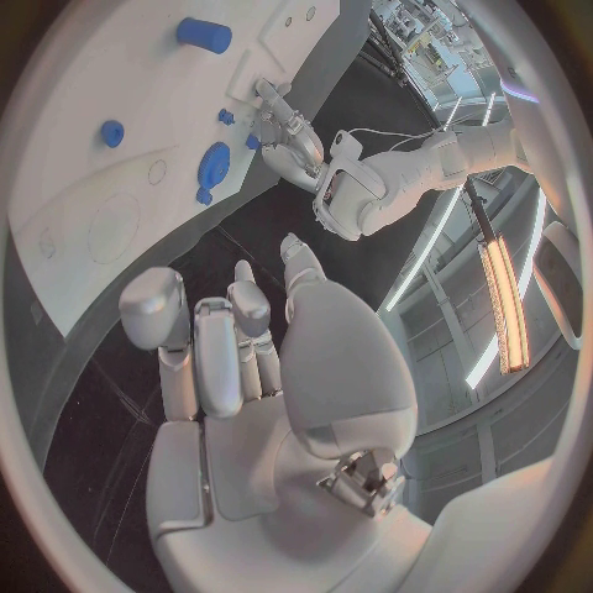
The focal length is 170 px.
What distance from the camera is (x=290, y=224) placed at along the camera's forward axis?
3.346 feet

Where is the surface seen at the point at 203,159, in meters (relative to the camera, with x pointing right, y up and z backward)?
(-0.118, 0.148, -0.179)

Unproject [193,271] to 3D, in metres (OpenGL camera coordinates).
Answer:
(-0.462, 0.096, -0.711)

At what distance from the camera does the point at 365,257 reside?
3.701ft

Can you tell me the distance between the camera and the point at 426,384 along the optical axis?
193.4 cm

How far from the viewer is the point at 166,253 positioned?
8.96 inches

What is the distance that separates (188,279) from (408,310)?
10.934ft

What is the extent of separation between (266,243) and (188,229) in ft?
2.646

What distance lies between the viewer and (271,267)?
1096 millimetres

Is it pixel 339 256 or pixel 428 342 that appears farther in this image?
pixel 428 342

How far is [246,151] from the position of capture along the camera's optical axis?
0.280 m

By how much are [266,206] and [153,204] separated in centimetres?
90.1

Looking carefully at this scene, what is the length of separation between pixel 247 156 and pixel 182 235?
0.189 m

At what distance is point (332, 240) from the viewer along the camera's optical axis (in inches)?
42.27

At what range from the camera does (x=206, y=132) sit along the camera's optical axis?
0.501 feet

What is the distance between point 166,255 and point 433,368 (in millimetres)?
3127

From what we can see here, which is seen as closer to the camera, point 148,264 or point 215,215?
point 148,264

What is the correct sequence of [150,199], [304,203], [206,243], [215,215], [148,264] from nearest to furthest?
[150,199] < [148,264] < [215,215] < [206,243] < [304,203]

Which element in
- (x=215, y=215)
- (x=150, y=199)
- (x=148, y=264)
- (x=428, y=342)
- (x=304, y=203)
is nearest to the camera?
(x=150, y=199)

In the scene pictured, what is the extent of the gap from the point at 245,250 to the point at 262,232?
0.142 m

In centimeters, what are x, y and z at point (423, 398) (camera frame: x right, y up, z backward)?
(203.6, -125.5, -188.8)

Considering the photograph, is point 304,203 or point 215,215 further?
point 304,203

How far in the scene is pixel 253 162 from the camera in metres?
0.349
